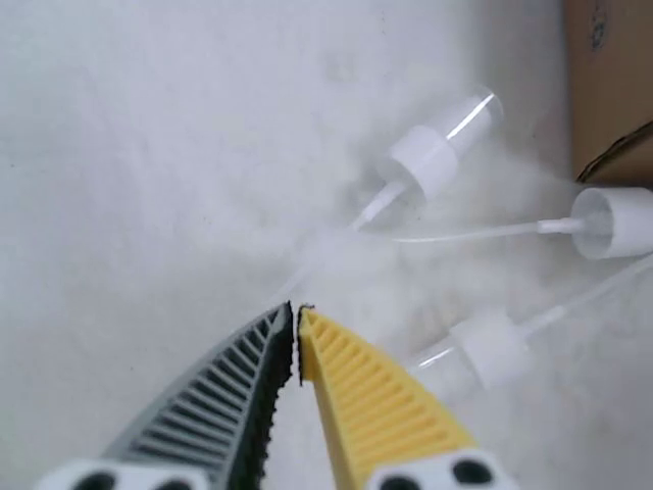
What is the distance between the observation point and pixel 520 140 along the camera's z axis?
6.55 inches

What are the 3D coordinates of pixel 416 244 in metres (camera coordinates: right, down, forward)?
(0.031, -0.001, 0.161)

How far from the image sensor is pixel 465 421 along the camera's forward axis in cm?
14.9

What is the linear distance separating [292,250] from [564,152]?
103 millimetres

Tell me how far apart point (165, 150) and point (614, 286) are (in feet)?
0.54

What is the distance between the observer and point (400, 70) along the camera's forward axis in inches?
6.86

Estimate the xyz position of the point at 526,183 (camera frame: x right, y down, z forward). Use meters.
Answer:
(0.070, -0.022, 0.163)

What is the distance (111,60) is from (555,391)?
0.662 feet

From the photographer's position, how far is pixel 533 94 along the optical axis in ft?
0.56

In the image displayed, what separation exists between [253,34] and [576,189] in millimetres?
134

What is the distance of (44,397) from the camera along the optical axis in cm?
15.9

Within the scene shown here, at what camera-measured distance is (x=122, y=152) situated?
0.17 metres

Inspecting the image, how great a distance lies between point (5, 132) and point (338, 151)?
0.13 metres

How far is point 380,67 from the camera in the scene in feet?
0.57

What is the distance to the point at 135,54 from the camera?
18.2 cm

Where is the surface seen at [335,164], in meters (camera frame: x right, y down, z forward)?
(0.003, -0.030, 0.168)

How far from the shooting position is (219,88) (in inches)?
6.97

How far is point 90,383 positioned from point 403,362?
0.11 metres
